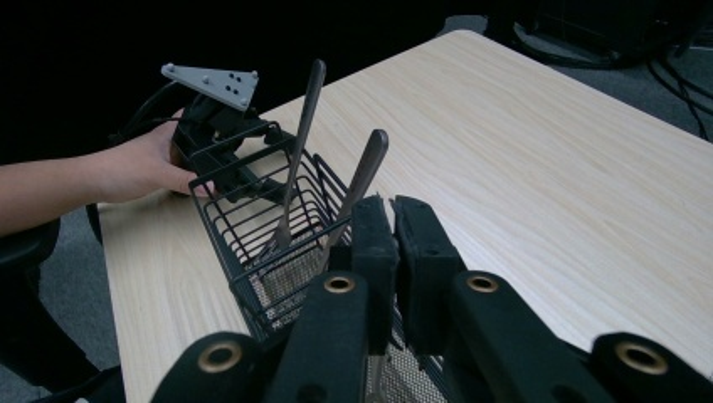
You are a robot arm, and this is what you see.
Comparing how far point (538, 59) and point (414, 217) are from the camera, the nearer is point (414, 217).
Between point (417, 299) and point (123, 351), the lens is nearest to point (417, 299).
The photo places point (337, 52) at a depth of 133.8 centimetres.
